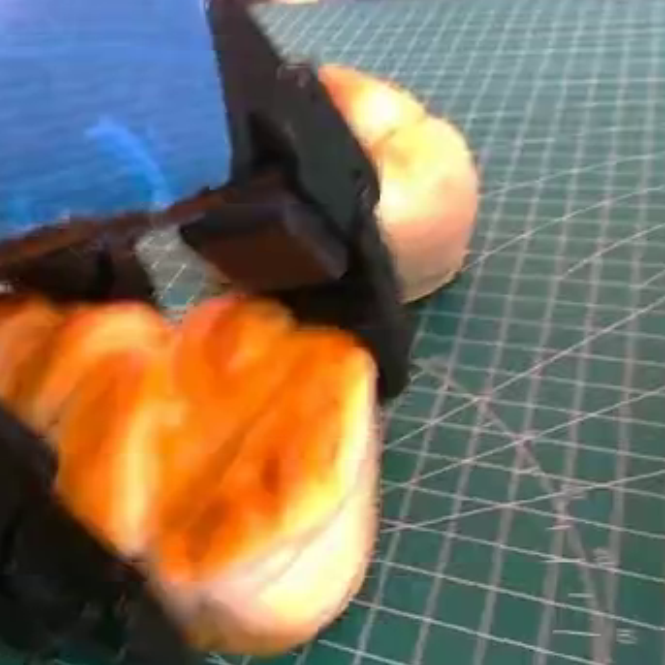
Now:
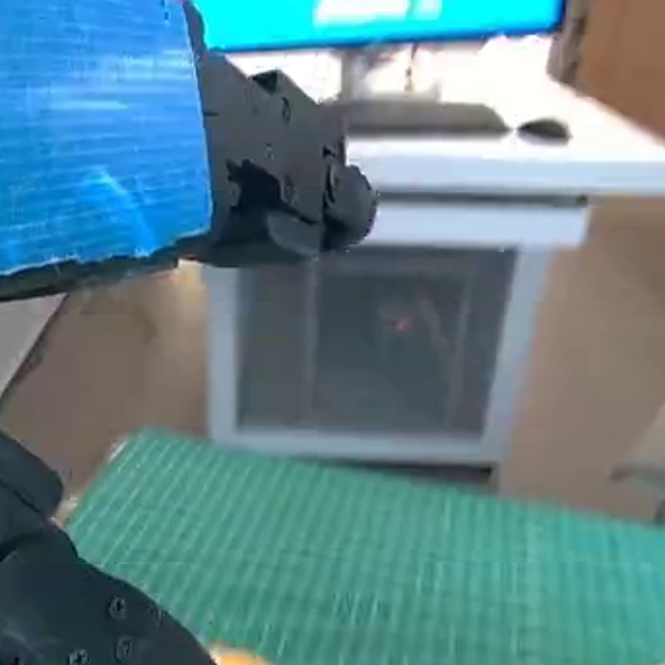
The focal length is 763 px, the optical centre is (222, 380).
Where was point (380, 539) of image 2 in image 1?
[586, 33]
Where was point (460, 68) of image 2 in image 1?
out of view
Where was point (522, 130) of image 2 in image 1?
out of view
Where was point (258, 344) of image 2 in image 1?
hidden
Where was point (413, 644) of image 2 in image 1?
[649, 110]
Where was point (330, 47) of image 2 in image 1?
out of view
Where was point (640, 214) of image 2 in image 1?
out of view
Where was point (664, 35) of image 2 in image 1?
out of view
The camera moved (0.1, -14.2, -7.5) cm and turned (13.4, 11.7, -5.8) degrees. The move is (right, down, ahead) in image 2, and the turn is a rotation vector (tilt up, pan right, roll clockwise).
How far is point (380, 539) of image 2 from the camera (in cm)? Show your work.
In image 1: (586, 33)
Lens distortion: small
Without the rotation = (586, 33) rotated by (-13.4, -11.7, 5.8) degrees = (412, 273)
Disparity in y = 273 - 539 = -266 px
Pixels from centre = 273 - 380 = -107 px
Depth = (focal length · move down - pixels from centre · move ahead) / disparity = (763 · (-14.2) - (-107) · (-7.5)) / (-266) = (-10834.6 - 802.5) / (-266) = -11637.1 / (-266) = 43.7 cm
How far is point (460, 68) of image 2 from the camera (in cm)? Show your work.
In image 1: out of view, so can't triangulate
Estimated depth ≈ 161.8 cm
